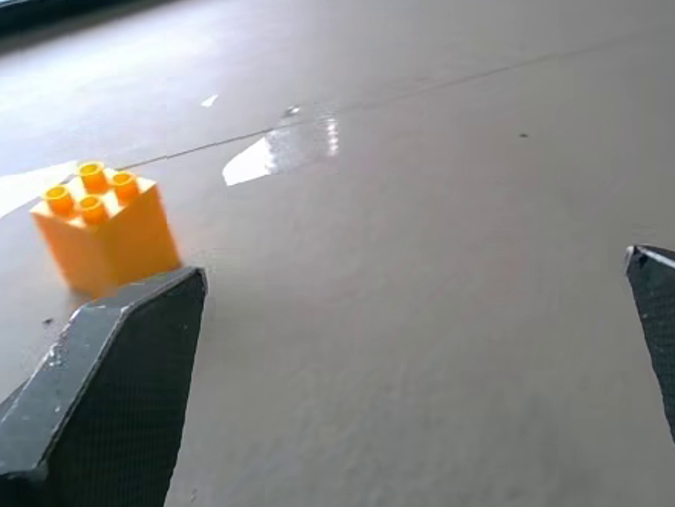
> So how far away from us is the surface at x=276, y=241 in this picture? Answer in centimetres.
about 24.9 centimetres
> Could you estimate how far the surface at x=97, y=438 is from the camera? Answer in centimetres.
about 6.6 centimetres
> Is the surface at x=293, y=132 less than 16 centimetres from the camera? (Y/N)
N
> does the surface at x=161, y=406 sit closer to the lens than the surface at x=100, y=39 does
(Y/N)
Y
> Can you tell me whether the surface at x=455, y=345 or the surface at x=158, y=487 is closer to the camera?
the surface at x=158, y=487
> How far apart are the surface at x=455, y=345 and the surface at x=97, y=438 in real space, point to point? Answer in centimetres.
about 14.4 centimetres
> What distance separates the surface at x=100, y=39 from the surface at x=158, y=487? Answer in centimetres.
about 46.0 centimetres
